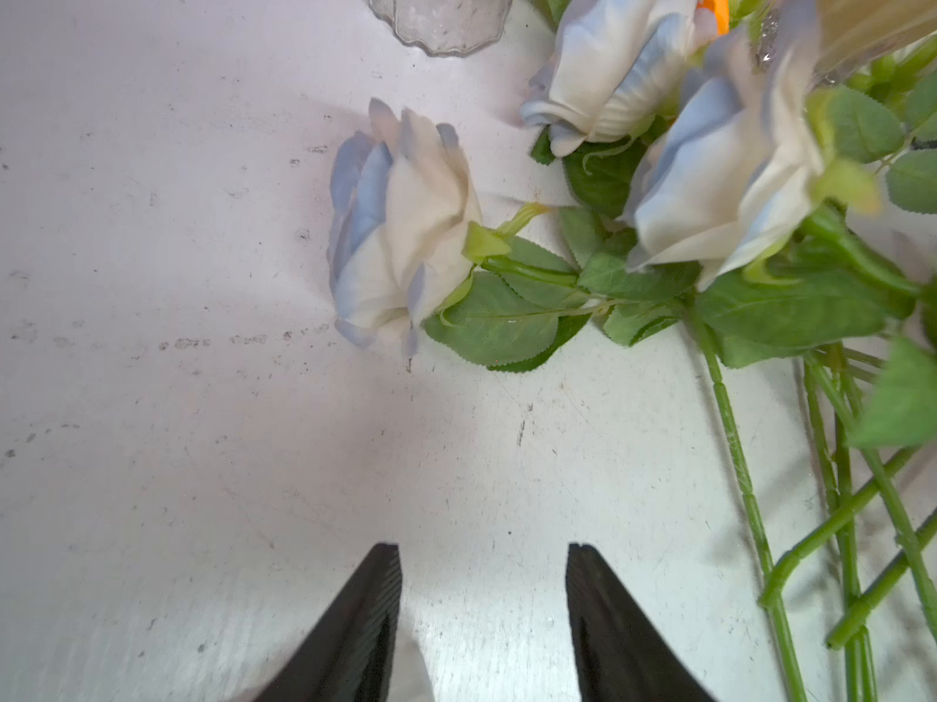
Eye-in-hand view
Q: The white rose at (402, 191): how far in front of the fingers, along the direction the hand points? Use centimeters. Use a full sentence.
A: Counting only the direction the gripper points, the white rose at (402, 191) is ahead of the jaw tips by 5.4 centimeters.
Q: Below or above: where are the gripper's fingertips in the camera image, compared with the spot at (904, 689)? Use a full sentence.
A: The gripper's fingertips appear above the spot at (904, 689) in the camera image.
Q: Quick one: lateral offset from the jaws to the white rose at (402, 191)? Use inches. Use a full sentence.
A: The TCP must translate sideways to align with the white rose at (402, 191), by 0.8 inches to the left.
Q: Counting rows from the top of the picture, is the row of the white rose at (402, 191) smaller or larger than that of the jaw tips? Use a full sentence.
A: The row number is smaller for the white rose at (402, 191).
